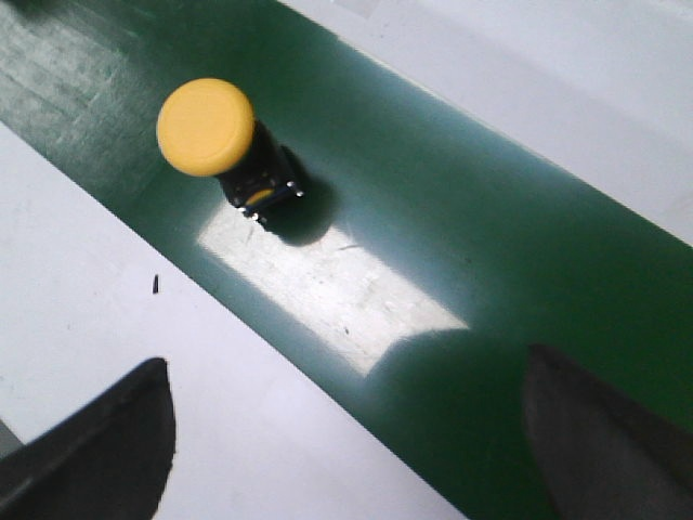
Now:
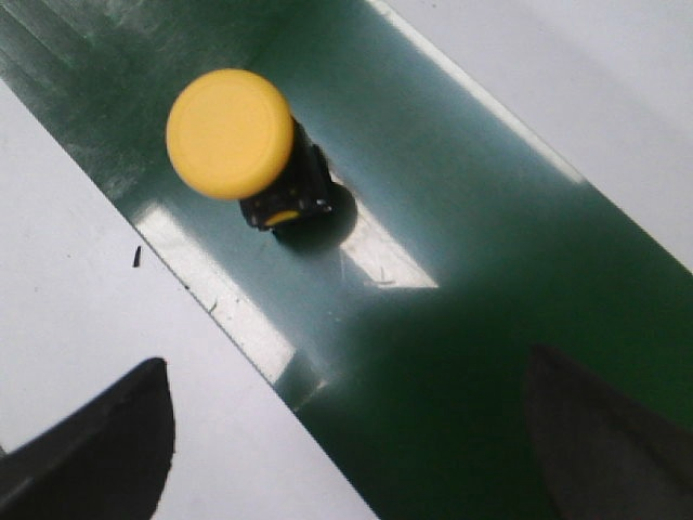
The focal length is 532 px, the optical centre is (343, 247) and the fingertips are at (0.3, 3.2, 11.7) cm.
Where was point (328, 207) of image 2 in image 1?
[300, 191]
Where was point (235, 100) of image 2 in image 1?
[208, 99]
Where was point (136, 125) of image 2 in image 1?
[134, 154]
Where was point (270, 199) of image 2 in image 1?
[247, 183]
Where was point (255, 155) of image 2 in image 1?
[224, 139]
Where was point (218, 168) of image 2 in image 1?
[197, 151]
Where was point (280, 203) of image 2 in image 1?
[256, 184]
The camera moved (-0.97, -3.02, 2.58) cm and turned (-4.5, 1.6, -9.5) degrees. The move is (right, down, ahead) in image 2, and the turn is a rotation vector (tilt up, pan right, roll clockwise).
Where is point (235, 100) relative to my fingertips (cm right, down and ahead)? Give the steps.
Match in image 1: (208, 99)
Lens distortion: small
Corrected for the turn = (208, 99) rotated by (4.5, -1.6, 9.5) degrees = (219, 29)
Disparity in y = 29 - 100 = -71 px
Pixels from centre = 29 - 247 = -218 px
Depth = (focal length * move down - pixels from centre * move ahead) / disparity = (532 * (-3.02) - (-218) * 2.58) / (-71) = (-1606.64 - (-562.44)) / (-71) = -1044.2 / (-71) = 14.7 cm
Right of the camera = (x - centre x) * depth / focal length = (235 - 343) * 14.7 / 532 = -3.0 cm
Down from the camera = (y - centre y) * depth / focal length = (100 - 247) * 14.7 / 532 = -4.1 cm
Offset = (right, down, depth) - fingertips = (-3.0, -4.1, 14.7) - (0.3, 3.2, 11.7) = (-3.3, -7.3, 3.0) cm
Is that point where the fingertips would close? no
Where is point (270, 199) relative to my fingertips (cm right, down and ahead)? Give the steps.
Match in image 1: (247, 183)
Lens distortion: small
Corrected for the turn = (247, 183) rotated by (4.5, -1.6, 9.5) degrees = (246, 123)
Disparity in y = 123 - 199 = -76 px
Pixels from centre = 123 - 247 = -124 px
Depth = (focal length * move down - pixels from centre * move ahead) / disparity = (532 * (-3.02) - (-124) * 2.58) / (-76) = (-1606.64 - (-319.92)) / (-76) = -1286.72 / (-76) = 16.9 cm
Right of the camera = (x - centre x) * depth / focal length = (270 - 343) * 16.9 / 532 = -2.3 cm
Down from the camera = (y - centre y) * depth / focal length = (199 - 247) * 16.9 / 532 = -1.5 cm
Offset = (right, down, depth) - fingertips = (-2.3, -1.5, 16.9) - (0.3, 3.2, 11.7) = (-2.6, -4.7, 5.2) cm
Is that point where the fingertips would close? no
